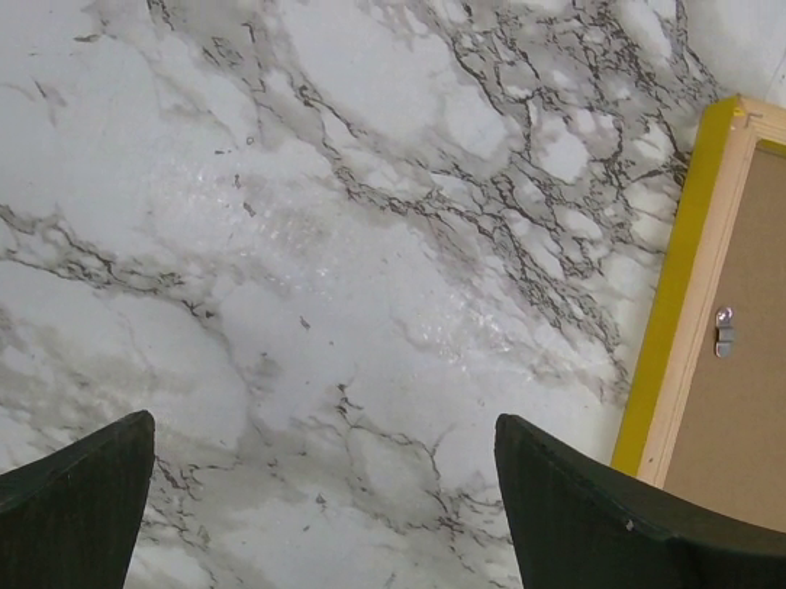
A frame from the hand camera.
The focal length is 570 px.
**Does the TCP fall short of the metal clip after 30 centimeters along its heading? Yes or no?**
no

**Is the metal clip on the gripper's right or left side?**
I'd say right.

